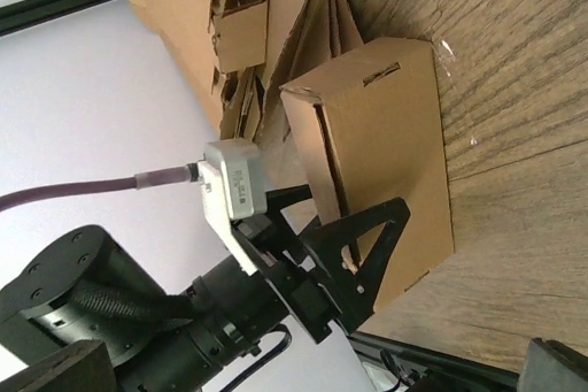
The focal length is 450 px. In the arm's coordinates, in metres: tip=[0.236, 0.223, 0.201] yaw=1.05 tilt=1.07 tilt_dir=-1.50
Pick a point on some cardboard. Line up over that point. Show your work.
Cardboard: at (364, 109)
Where the gripper would land: right of the image
Offset right in the image ≈ -0.133 m
Offset up in the image ≈ -0.090 m
Image right, in the arm's axes = (cos(yaw), sin(yaw)) = (cos(1.05), sin(1.05)) = (0.498, 0.867)
Image up, in the arm's axes = (-sin(yaw), cos(yaw)) = (-0.867, 0.498)
Move = offset right × image right + offset up × image up = -0.133 × (0.498, 0.867) + (-0.090) × (-0.867, 0.498) = (0.012, -0.160) m
Goal = tip + move = (0.236, 0.223) + (0.012, -0.160) = (0.248, 0.063) m
Length of the move = √(0.012² + (-0.160)²) = 0.160 m
Lined up to begin with (within 0.02 m)? 0.160 ≥ 0.02, so no
